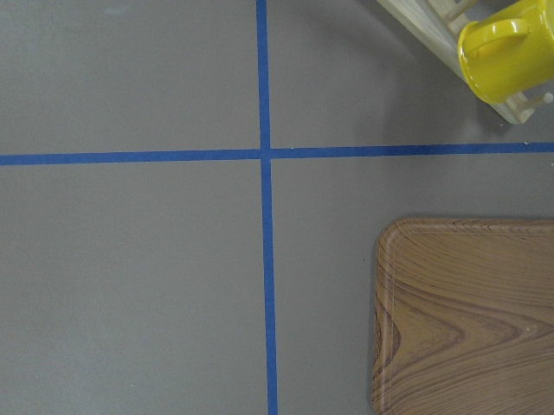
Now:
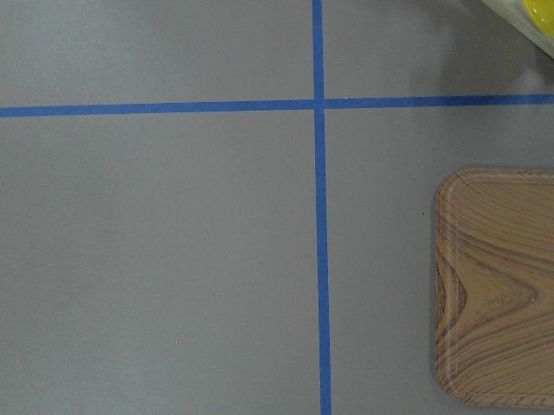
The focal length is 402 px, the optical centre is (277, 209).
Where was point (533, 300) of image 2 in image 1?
[459, 340]
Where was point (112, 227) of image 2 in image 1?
[63, 277]
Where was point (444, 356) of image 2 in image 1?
[379, 391]
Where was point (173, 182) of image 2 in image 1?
[122, 233]
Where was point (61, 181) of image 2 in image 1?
[8, 232]
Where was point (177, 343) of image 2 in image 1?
[133, 384]
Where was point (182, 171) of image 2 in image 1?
[130, 221]
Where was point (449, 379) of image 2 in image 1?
[383, 410]
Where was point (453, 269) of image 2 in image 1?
[388, 314]
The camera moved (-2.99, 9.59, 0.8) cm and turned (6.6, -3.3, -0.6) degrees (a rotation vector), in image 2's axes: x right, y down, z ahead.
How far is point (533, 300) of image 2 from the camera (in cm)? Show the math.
Same point in image 1: (459, 340)
Lens distortion: small
With the camera's turn undone = (459, 340) rotated by (-6.6, 3.3, 0.6) degrees = (495, 400)
Disparity in y = 400 − 300 = 100 px
Pixels from centre = 400 − 209 = 191 px
Depth = (focal length × move down − pixels from centre × move ahead) ÷ disparity = (402 × 9.59 − 191 × 0.8) ÷ 100 = (3855.18 − 152.8) ÷ 100 = 3702.38 ÷ 100 = 37.0 cm
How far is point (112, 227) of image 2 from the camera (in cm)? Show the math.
Same point in image 1: (63, 277)
Lens distortion: small
With the camera's turn undone = (63, 277) rotated by (-6.6, 3.3, 0.6) degrees = (86, 321)
Disparity in y = 321 − 227 = 94 px
Pixels from centre = 321 − 209 = 112 px
Depth = (focal length × move down − pixels from centre × move ahead) ÷ disparity = (402 × 9.59 − 112 × 0.8) ÷ 94 = (3855.18 − 89.6) ÷ 94 = 3765.58 ÷ 94 = 40.1 cm
